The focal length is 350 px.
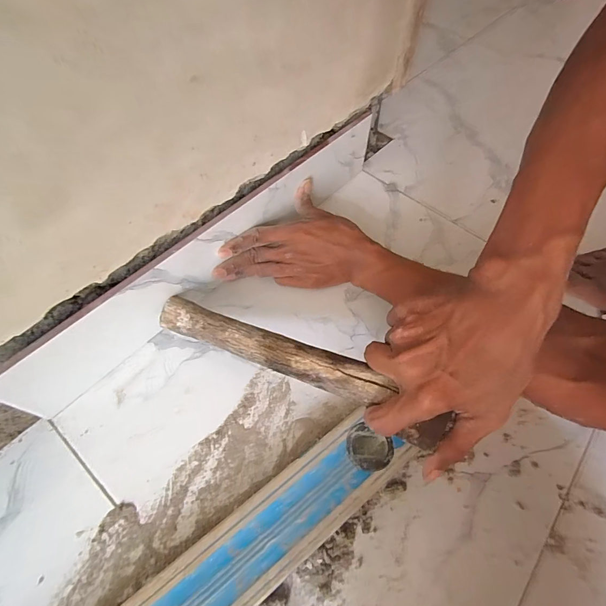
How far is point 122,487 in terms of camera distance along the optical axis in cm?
31.8

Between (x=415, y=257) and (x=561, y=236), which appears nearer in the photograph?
(x=561, y=236)

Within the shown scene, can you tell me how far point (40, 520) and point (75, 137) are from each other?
0.999 ft

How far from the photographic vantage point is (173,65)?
0.778ft

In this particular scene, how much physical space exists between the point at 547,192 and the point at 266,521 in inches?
12.28

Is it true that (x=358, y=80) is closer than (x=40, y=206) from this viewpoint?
No

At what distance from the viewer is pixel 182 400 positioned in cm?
36.1

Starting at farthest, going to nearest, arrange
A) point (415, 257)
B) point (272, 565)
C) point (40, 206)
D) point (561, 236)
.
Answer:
point (415, 257)
point (272, 565)
point (40, 206)
point (561, 236)

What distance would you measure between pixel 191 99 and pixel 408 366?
0.242 meters

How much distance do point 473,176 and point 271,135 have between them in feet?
1.127

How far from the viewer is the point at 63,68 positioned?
0.197 metres

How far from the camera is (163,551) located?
0.294 m

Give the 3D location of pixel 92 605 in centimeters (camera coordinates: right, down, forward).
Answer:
(-15.9, 23.1, 27.6)

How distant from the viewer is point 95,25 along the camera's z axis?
197mm

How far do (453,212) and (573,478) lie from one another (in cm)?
34.3

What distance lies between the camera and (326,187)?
488mm

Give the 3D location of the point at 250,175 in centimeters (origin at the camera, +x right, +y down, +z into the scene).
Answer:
(-5.1, -12.8, 35.9)

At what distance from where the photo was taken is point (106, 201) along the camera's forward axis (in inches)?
10.22

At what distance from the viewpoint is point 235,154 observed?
1.072ft

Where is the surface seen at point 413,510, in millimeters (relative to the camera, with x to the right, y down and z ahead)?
(99, 184, 307)

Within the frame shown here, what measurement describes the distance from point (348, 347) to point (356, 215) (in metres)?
0.197

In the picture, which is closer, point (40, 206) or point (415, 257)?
point (40, 206)

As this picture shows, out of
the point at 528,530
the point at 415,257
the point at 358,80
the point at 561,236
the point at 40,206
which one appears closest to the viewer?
the point at 561,236
